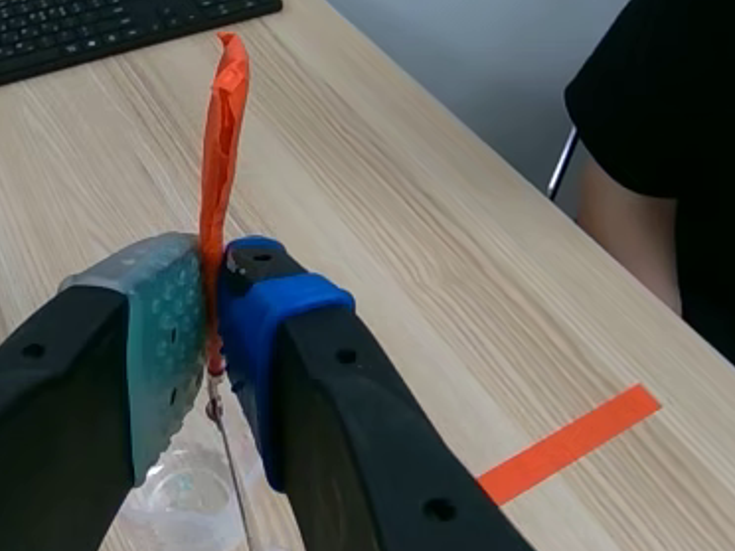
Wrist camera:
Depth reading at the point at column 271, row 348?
Roughly 0.104 metres.
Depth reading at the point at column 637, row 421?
Roughly 0.498 metres.
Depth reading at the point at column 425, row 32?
Roughly 0.915 metres.
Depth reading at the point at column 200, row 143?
Roughly 0.632 metres.
